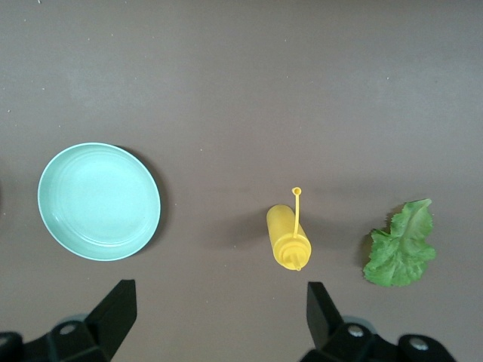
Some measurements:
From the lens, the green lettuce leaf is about 20 inches away.
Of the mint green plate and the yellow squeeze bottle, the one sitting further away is the mint green plate.
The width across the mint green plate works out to 8 inches.
